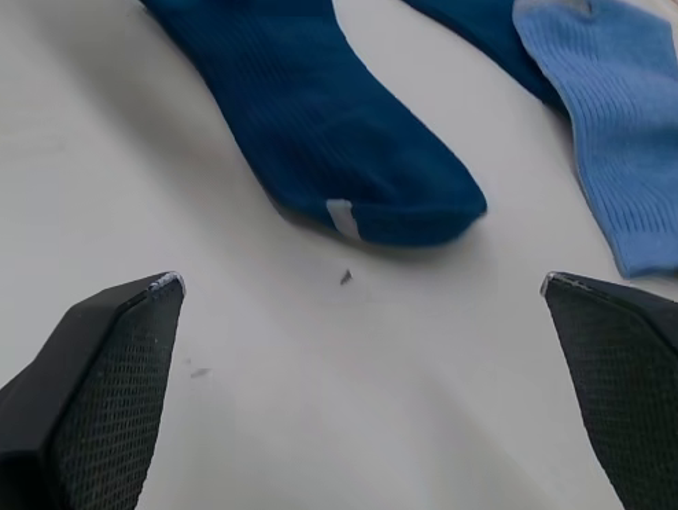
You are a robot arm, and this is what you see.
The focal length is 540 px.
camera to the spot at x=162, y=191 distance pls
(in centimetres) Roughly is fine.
About 19 cm
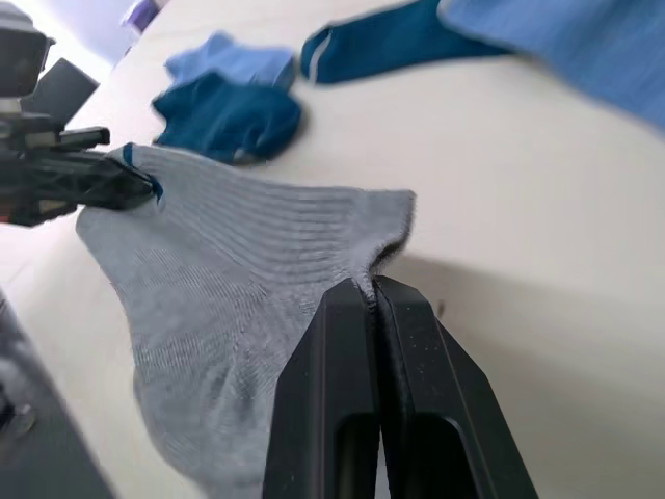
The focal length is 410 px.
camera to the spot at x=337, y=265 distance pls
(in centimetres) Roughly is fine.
About 12 cm
